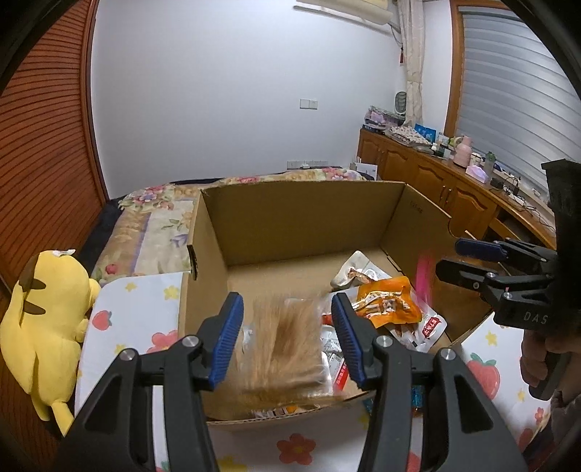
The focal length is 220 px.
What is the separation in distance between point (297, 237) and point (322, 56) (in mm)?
2000

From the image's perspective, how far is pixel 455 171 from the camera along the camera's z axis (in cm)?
110.6

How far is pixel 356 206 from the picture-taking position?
31.5cm

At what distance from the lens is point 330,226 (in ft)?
1.060

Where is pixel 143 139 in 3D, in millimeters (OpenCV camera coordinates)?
(-1242, -862, 1469)

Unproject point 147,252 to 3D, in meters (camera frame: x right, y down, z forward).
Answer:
(-0.492, 0.041, 0.666)

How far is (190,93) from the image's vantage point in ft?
4.532

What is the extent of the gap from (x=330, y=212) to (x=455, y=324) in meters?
0.239

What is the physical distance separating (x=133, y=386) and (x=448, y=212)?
1646mm

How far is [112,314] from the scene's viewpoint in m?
0.223

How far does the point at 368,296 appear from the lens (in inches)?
9.76

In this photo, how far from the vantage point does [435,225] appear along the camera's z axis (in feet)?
0.858

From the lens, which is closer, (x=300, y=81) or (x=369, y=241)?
(x=369, y=241)

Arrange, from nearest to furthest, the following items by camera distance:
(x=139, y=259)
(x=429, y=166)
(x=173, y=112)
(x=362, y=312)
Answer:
(x=362, y=312), (x=139, y=259), (x=429, y=166), (x=173, y=112)

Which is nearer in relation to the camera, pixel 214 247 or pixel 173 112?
pixel 214 247

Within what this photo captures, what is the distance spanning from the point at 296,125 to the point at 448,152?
1.345m

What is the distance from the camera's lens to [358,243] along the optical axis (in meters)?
0.359
